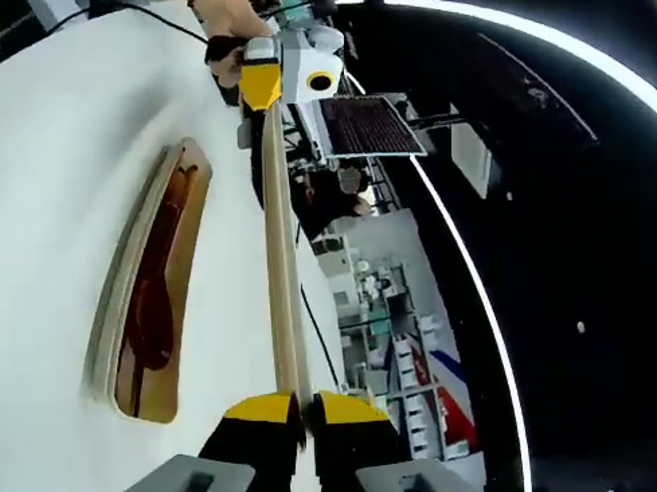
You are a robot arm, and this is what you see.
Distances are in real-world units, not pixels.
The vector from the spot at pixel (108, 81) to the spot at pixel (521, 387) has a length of 408.3 centimeters.
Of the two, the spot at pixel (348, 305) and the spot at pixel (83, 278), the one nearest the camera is the spot at pixel (83, 278).
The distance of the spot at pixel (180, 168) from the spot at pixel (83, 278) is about 13.5 centimeters.
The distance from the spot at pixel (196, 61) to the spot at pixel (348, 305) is 393.7 centimeters.
